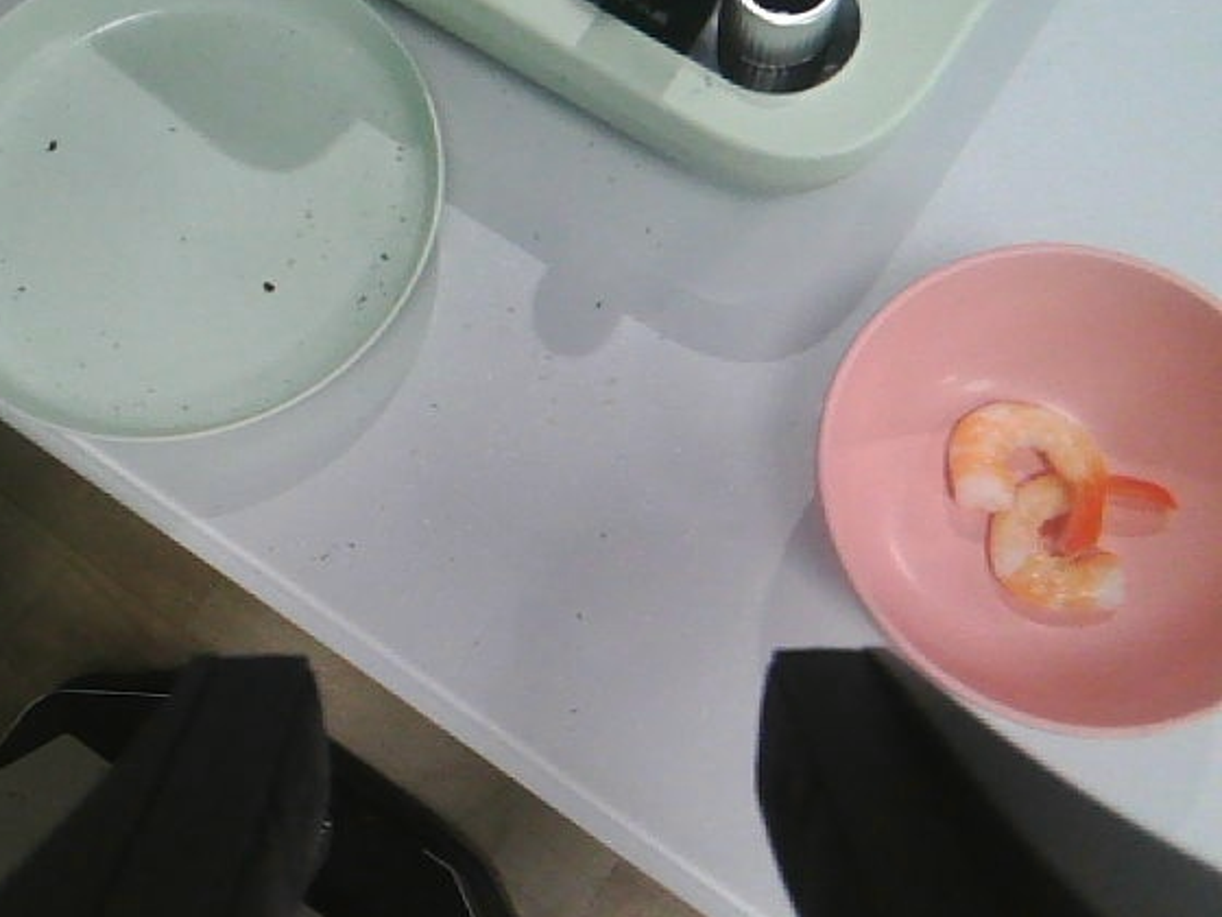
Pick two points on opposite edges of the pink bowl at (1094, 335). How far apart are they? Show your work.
Actual size ≈ 13.2 cm
Edges: (1020, 247), (1020, 719)
Size in the image = 719 - 247 = 472 px
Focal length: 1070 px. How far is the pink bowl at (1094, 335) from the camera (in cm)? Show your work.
Depth = focal length × actual size / size in the image = 1070 × 13.2 / 472 = 29.9 cm
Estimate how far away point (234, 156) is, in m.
0.384
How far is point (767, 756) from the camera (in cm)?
11.1
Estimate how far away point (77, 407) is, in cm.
36.0
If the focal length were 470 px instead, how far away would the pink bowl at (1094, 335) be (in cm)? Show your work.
Depth = focal length × actual size / size in the image = 470 × 13.2 / 472 = 13.1 cm
